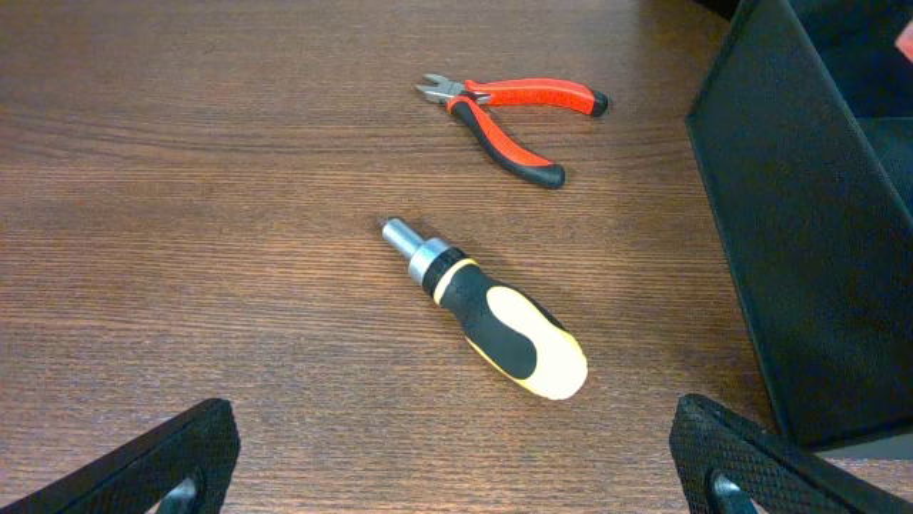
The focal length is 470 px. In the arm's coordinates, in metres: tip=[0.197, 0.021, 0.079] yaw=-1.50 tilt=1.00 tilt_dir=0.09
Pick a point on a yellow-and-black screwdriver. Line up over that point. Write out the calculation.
Yellow-and-black screwdriver: pixel (518, 336)
Where the gripper would land: (463, 475)
Offset right in the image ~ 0.021 m
Offset up in the image ~ 0.045 m
Image right, in the arm's axes = (cos(yaw), sin(yaw)) = (cos(-1.50), sin(-1.50)) = (0.071, -0.997)
Image up, in the arm's axes = (-sin(yaw), cos(yaw)) = (0.997, 0.071)
Move = offset right * image right + offset up * image up = 0.021 * (0.071, -0.997) + 0.045 * (0.997, 0.071) = (0.046, -0.018) m
Goal = tip + move = (0.197, 0.021) + (0.046, -0.018) = (0.243, 0.003) m
Distance to move = sqrt(0.046**2 + (-0.018)**2) = 0.049 m
Lined up to begin with (within 0.02 m)? 0.049 >= 0.02, so no
